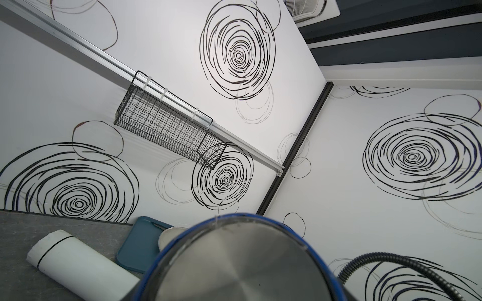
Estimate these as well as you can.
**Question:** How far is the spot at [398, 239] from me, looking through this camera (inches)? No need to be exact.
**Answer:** 22 in.

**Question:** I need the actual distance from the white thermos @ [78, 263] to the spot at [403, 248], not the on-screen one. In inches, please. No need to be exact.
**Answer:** 35 in.

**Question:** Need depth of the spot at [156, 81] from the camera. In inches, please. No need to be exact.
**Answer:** 20 in.

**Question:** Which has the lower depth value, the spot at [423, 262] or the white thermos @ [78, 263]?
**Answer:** The white thermos @ [78, 263].

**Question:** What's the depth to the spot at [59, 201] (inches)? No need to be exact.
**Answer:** 19 in.

